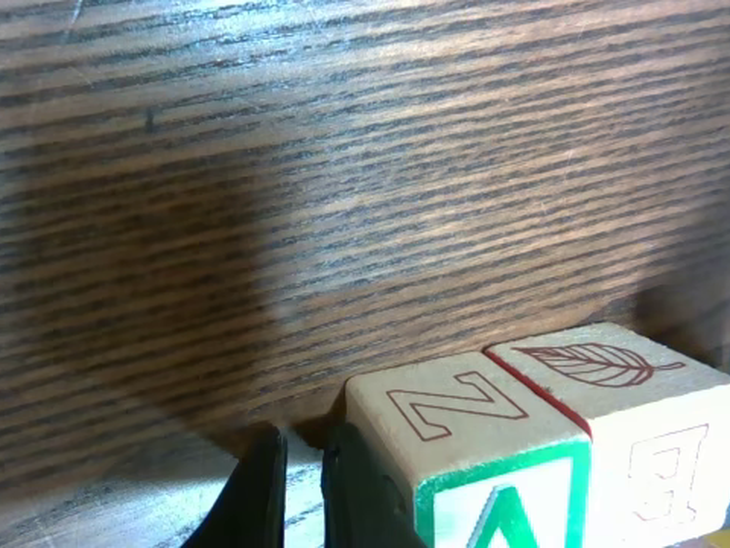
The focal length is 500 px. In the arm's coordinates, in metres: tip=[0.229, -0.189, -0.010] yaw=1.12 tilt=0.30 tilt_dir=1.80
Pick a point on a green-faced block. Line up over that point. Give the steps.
Green-faced block: pixel (472, 457)
Going straight down, the gripper lands at: (291, 443)
Error right in the picture ≈ 0.022 m
Error up in the picture ≈ 0.013 m, after correcting for the viewing angle (in raw pixels, the point is below the landing spot)
Picture right, in the arm's axes = (cos(yaw), sin(yaw)) = (cos(1.12), sin(1.12)) = (0.436, 0.900)
Picture up, in the arm's axes = (-sin(yaw), cos(yaw)) = (-0.900, 0.436)
Move = error right * picture right + error up * picture up = 0.022 * (0.436, 0.900) + 0.013 * (-0.900, 0.436) = (-0.002, 0.025) m
Goal = tip + move = (0.229, -0.189) + (-0.002, 0.025) = (0.227, -0.164) m
Distance to move = sqrt((-0.002)^2 + 0.025^2) = 0.025 m
Lined up before the move (within 0.02 m)? 0.025 >= 0.02, so no
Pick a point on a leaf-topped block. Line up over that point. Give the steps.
Leaf-topped block: pixel (624, 419)
Going straight down, the gripper lands at: (291, 443)
Error right in the picture ≈ 0.047 m
Error up in the picture ≈ 0.016 m
Picture right, in the arm's axes = (cos(yaw), sin(yaw)) = (cos(1.12), sin(1.12)) = (0.436, 0.900)
Picture up, in the arm's axes = (-sin(yaw), cos(yaw)) = (-0.900, 0.436)
Move = error right * picture right + error up * picture up = 0.047 * (0.436, 0.900) + 0.016 * (-0.900, 0.436) = (0.006, 0.049) m
Goal = tip + move = (0.229, -0.189) + (0.006, 0.049) = (0.235, -0.140) m
Distance to move = sqrt(0.006^2 + 0.049^2) = 0.049 m
Lined up before the move (within 0.02 m)? 0.049 >= 0.02, so no
